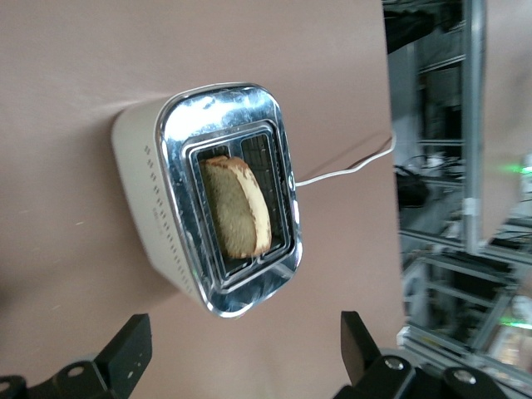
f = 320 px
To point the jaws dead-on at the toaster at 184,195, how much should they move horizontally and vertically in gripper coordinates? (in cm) 6.6 cm left, 4.8 cm up
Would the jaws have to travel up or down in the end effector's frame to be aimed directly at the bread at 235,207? Up
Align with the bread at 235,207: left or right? Left
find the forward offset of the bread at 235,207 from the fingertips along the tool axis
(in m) 0.158 m
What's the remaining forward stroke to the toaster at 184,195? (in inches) 5.8 in
